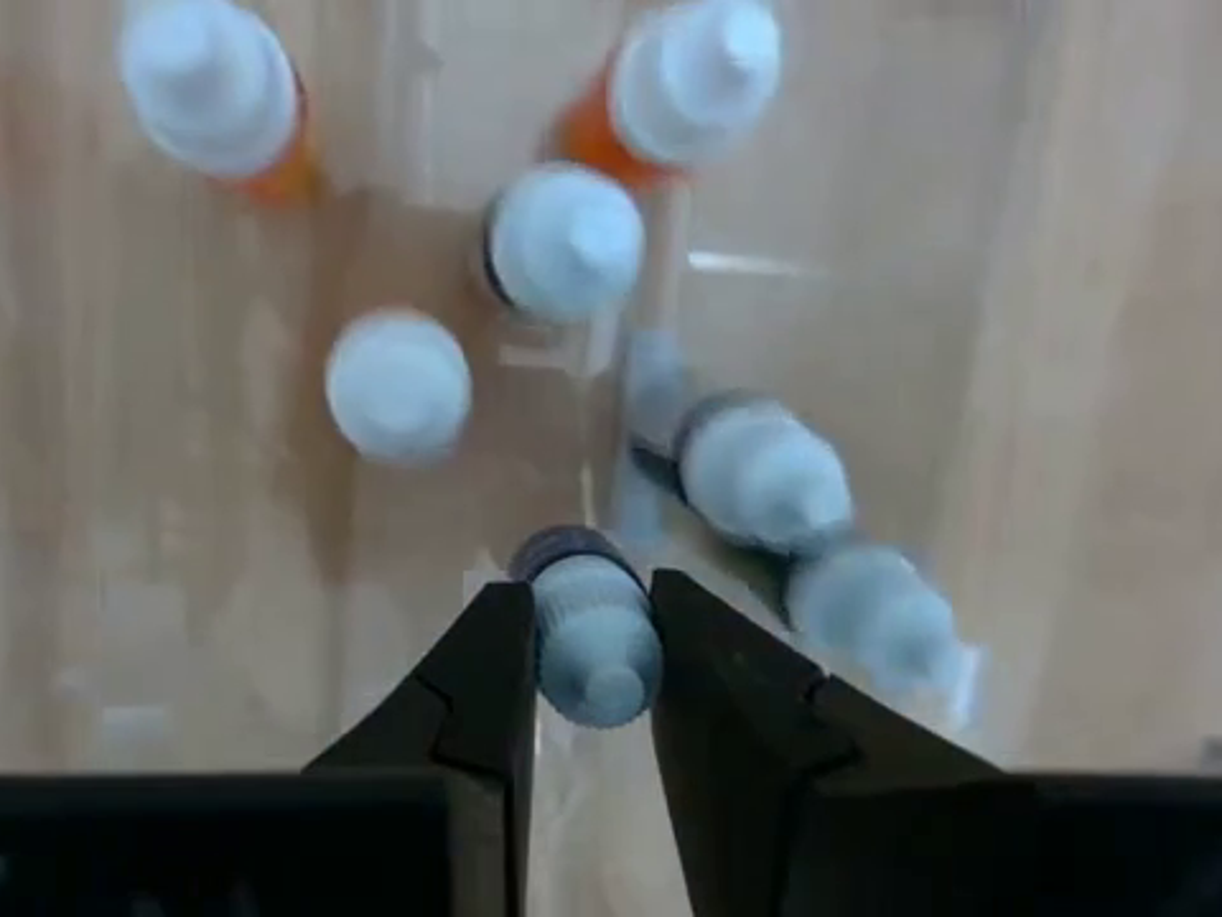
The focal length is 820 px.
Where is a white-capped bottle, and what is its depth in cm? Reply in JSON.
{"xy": [207, 72], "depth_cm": 7.9}
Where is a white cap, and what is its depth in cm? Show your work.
Location: (398, 370)
Endpoints: (398, 312), (398, 462)
Apparent span = 462 − 312 = 150 px
Physical span ≈ 1.9 cm
Depth = focal length × physical span / apparent span = 820 × 1.9 / 150 = 10.4 cm
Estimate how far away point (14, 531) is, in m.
0.129
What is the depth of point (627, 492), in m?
0.142
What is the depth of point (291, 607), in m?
0.138
